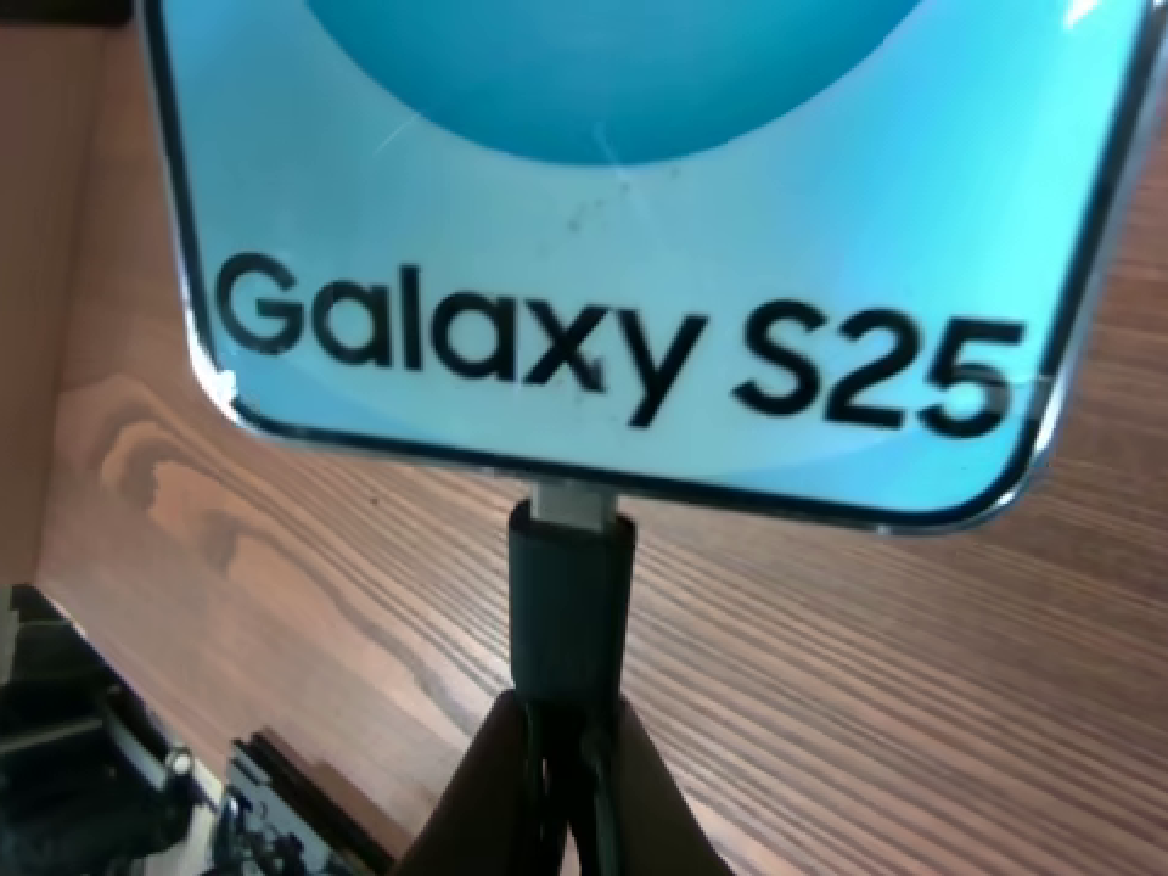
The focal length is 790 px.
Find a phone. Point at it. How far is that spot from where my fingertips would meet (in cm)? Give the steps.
Where the fingertips would meet: at (562, 726), depth ≈ 9.5 cm
Phone: at (660, 246), depth ≈ 5.5 cm
Ahead = object depth - fingertip depth = 5.5 - 9.5 = -4.0 cm
Right of the fingertips ≈ 0.7 cm
Down from the fingertips ≈ -4.8 cm
Total distance = √(ahead² + right² + down²) = √((-4.0)² + 0.7² + (-4.8)²) = 6.3 cm
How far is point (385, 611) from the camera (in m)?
0.44
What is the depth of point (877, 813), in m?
0.28
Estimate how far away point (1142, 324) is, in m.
0.23
